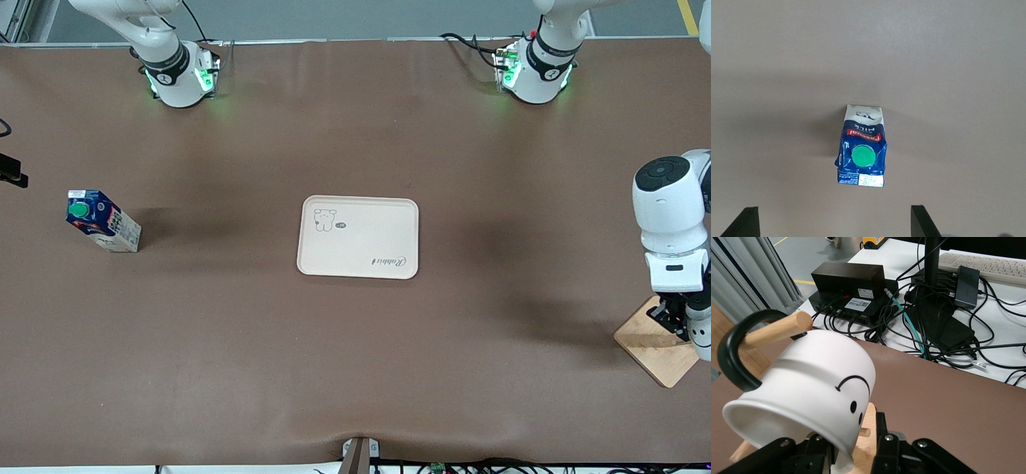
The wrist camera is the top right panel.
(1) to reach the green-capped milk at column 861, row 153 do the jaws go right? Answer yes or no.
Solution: yes
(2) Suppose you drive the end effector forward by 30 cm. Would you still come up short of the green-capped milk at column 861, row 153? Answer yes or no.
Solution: no
